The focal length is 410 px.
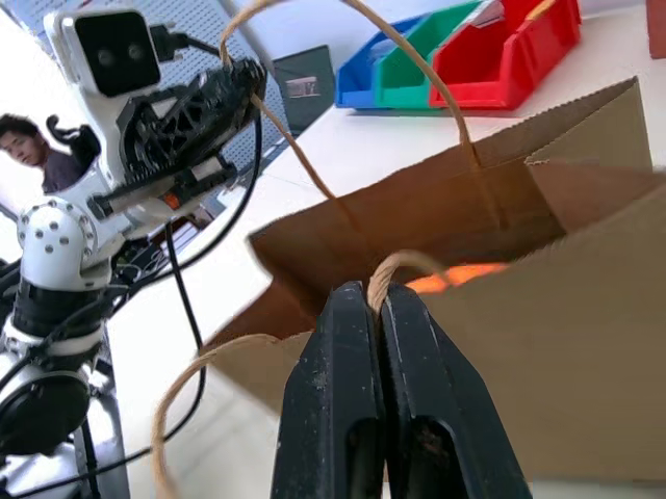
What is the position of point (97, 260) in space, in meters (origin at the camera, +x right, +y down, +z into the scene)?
(-0.164, 0.007, 0.290)

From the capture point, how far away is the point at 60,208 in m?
0.263

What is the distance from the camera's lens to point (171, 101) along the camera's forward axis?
0.680 feet

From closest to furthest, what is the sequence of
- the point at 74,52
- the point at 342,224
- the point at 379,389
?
the point at 379,389 < the point at 74,52 < the point at 342,224

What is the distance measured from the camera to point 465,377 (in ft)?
0.213

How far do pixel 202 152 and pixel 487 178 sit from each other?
6.10 inches

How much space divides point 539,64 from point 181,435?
0.562m

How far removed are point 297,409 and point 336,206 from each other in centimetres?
21.9

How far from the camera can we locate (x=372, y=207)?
26.8 centimetres

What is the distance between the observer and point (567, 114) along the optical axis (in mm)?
194

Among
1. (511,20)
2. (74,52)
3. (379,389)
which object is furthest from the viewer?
(511,20)

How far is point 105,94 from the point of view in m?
0.217

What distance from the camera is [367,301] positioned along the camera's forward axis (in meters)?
0.083

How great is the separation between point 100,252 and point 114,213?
0.266 ft

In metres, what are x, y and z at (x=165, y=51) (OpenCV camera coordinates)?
(-0.097, -0.119, 0.244)

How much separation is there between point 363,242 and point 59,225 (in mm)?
201

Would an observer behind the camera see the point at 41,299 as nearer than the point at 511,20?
Yes

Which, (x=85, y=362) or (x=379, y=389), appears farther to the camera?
(x=85, y=362)

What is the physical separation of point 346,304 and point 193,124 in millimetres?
155

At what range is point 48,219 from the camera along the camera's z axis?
0.264 m

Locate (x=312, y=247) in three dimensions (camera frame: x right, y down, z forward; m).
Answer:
(-0.011, -0.001, 0.299)

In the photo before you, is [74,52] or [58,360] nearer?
[74,52]

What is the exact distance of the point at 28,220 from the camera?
269mm
